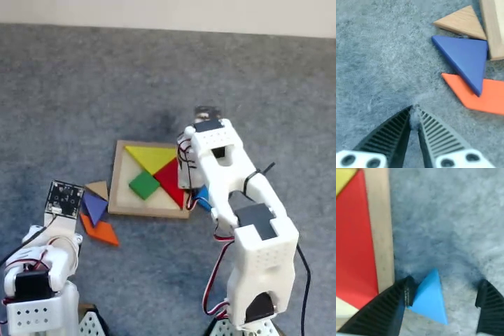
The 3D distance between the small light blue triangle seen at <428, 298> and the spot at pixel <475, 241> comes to 44 mm.
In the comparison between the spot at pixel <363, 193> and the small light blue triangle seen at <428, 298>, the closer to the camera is the spot at pixel <363, 193>.
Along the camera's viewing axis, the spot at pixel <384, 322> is 86 mm out.
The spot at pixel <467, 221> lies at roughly 95 mm from the camera.
